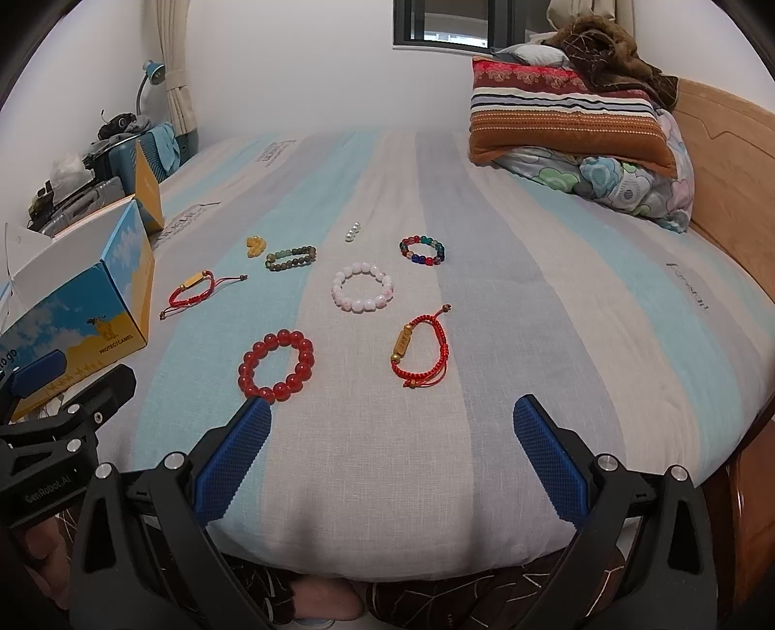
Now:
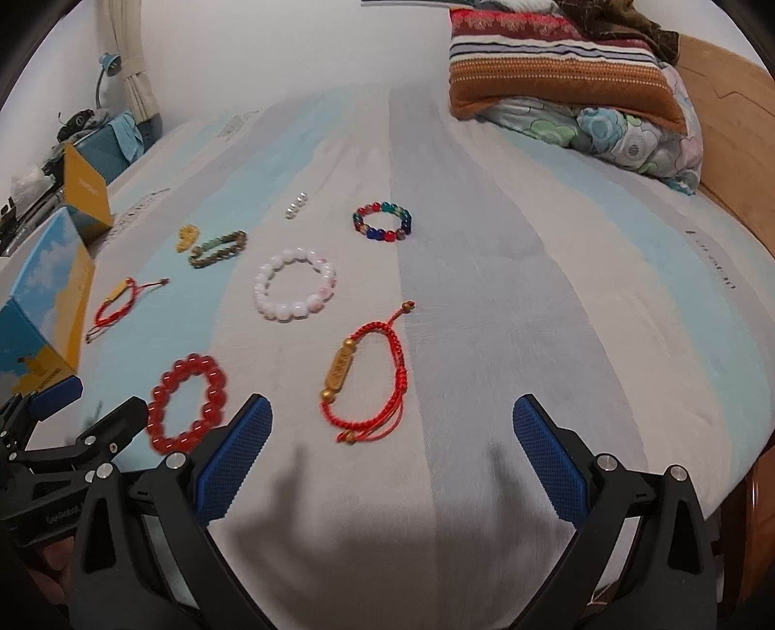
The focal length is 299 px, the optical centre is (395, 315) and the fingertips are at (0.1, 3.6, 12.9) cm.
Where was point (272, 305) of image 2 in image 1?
[349, 300]
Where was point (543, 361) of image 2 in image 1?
[541, 350]
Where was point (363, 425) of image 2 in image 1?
[421, 376]
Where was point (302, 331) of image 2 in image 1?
[371, 319]
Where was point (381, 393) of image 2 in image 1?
[431, 358]
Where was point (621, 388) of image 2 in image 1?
[600, 374]
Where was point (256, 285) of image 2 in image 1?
[334, 286]
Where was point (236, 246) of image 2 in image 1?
[308, 257]
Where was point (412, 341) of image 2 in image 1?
[450, 329]
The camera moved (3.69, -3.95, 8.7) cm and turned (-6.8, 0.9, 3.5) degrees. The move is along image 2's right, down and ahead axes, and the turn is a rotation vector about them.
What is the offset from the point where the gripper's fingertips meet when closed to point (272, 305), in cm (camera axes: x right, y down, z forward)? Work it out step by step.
In image 1: (349, 300)
Lens distortion: too large to triangulate
Estimated depth ≈ 20.4 cm
Right of the camera ≈ -8.9 cm
Down from the camera ≈ -0.7 cm
From the fingertips = (right, down, depth) - fingertips = (-8.9, -0.7, 20.4) - (0.1, 3.6, 12.9) = (-9.0, -4.3, 7.5) cm
Between the fingers? no
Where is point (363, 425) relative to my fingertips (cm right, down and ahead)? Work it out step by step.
In image 1: (421, 376)
Lens distortion: small
Corrected for the turn = (421, 376) rotated by (6.8, -0.9, -3.5) degrees = (418, 338)
Disparity in y = 338 - 425 = -87 px
Pixels from centre = 338 - 315 = 23 px
Depth = (focal length · move down - pixels from centre · move ahead) / disparity = (299 · (-3.95) - 23 · 8.7) / (-87) = (-1181.05 - 200.1) / (-87) = -1381.15 / (-87) = 15.9 cm
Right of the camera ≈ -1.8 cm
Down from the camera ≈ 6.2 cm
From the fingertips = (right, down, depth) - fingertips = (-1.8, 6.2, 15.9) - (0.1, 3.6, 12.9) = (-1.9, 2.6, 3.0) cm
Between the fingers? no
